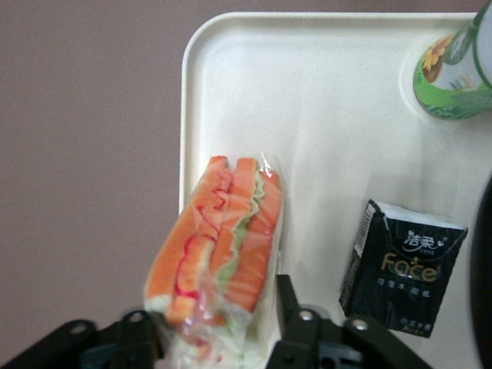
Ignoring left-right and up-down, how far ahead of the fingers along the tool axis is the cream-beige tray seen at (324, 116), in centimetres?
It's 5.0 centimetres.

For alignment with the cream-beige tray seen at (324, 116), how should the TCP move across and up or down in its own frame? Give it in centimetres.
You'd move 5.8 centimetres to the right and 9.2 centimetres up.

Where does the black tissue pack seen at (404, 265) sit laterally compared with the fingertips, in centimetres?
Close to 9.9 centimetres to the right.

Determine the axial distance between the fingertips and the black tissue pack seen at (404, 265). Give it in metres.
It's 0.015 metres.

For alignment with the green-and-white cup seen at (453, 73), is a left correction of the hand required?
No

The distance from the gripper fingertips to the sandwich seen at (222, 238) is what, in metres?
Looks like 0.035 metres.

